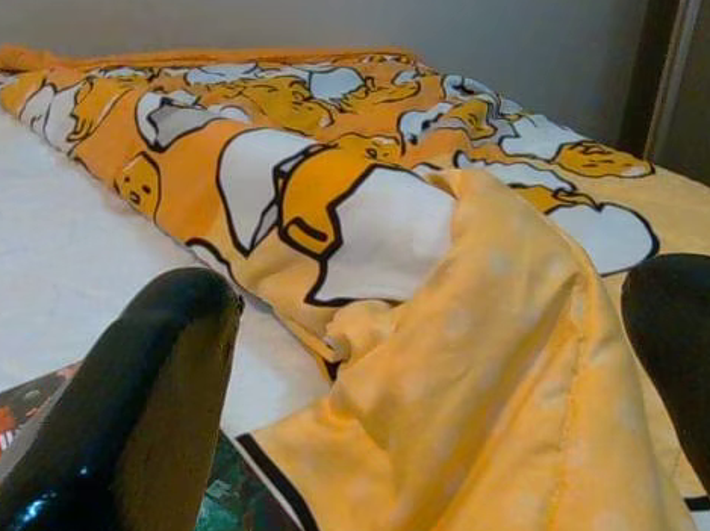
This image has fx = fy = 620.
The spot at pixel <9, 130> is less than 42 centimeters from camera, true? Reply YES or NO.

NO

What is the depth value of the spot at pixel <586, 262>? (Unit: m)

Depth: 0.27 meters.

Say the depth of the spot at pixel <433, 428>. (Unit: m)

Close to 0.23 meters.

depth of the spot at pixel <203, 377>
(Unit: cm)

Roughly 9 centimeters.

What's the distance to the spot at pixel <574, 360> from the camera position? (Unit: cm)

It's roughly 24 centimeters from the lens.

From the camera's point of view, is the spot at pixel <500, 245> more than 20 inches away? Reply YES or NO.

NO

